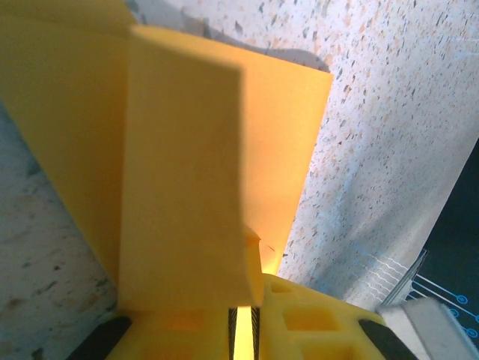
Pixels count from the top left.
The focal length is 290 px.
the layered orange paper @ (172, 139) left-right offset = 1.2 centimeters to the left
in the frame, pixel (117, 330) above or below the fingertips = below
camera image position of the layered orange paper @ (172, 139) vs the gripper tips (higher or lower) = higher
